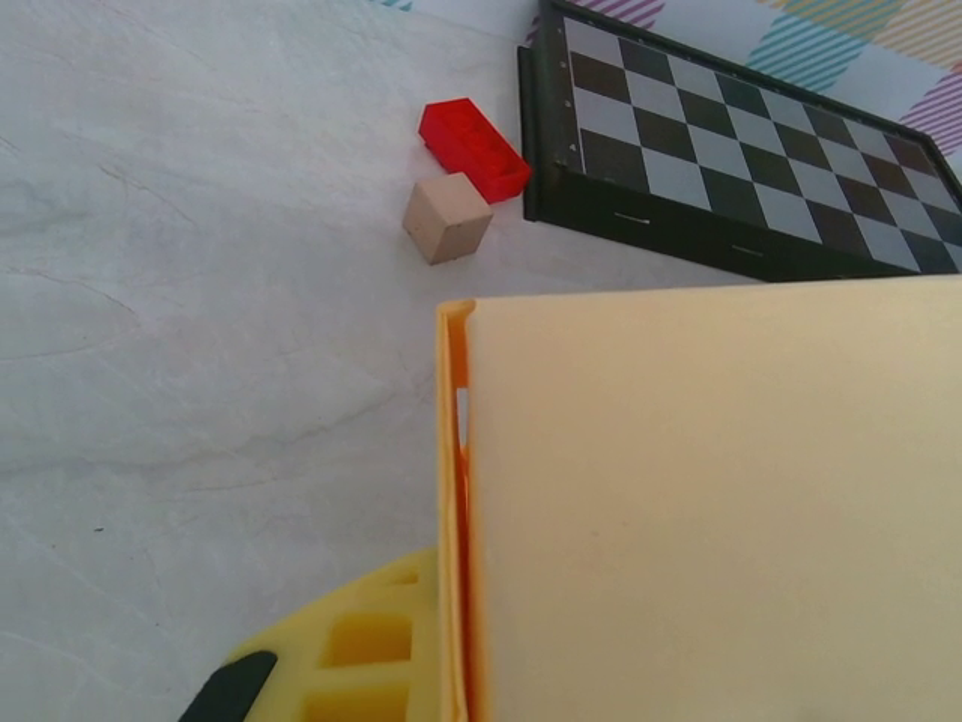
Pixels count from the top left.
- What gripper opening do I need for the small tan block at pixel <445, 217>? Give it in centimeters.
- 4.0 cm
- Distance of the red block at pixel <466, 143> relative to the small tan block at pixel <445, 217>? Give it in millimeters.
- 70 mm
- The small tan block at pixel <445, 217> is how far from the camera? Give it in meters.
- 0.278 m
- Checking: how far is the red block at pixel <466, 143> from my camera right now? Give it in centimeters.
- 32.5 cm
